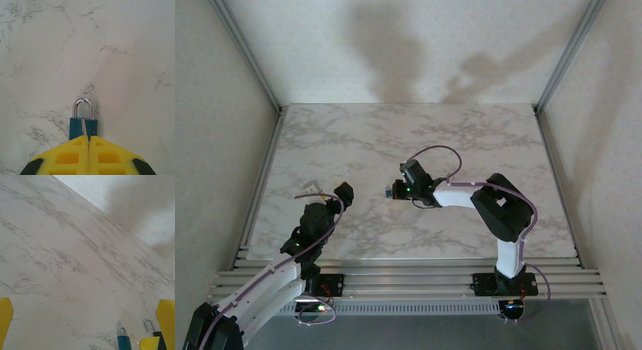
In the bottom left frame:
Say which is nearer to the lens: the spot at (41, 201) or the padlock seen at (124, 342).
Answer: The closer one is the padlock seen at (124, 342).
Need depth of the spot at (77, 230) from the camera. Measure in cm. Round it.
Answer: Its depth is about 39 centimeters.
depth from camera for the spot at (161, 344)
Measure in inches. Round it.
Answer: Depth: 9 inches.
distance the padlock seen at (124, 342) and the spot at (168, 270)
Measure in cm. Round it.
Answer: Roughly 48 centimeters in a straight line.
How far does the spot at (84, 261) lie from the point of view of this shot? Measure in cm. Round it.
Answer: I'd say 33 centimeters.
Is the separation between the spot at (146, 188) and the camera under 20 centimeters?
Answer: no
